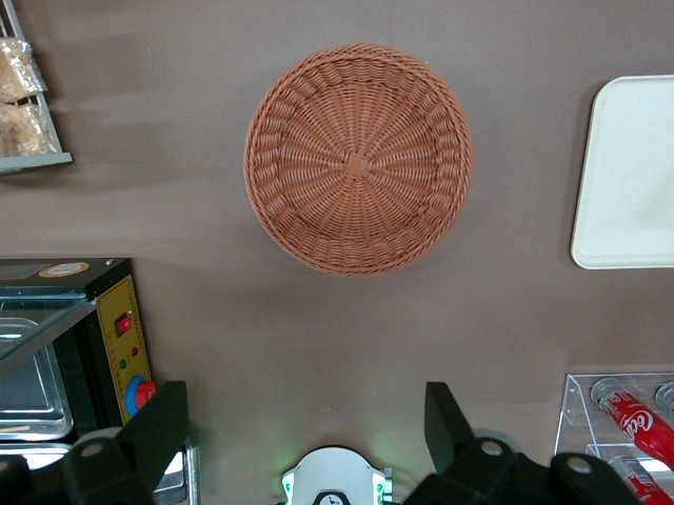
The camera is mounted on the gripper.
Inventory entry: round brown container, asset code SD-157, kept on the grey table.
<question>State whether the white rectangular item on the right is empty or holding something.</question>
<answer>Empty</answer>
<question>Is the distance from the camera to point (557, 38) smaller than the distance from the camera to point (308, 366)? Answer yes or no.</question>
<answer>Yes.</answer>
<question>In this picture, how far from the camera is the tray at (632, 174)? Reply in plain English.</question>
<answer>Looks like 571 millimetres.</answer>
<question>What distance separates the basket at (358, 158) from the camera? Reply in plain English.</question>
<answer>Maybe 563 millimetres.</answer>
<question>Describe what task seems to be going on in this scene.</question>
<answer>A gripper seems to be positioned over a tabletop set up for handling food and kitchen items.</answer>
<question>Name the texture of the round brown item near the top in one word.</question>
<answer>Woven</answer>
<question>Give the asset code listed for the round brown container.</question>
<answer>The asset code listed for the round brown container is SD-157.</answer>
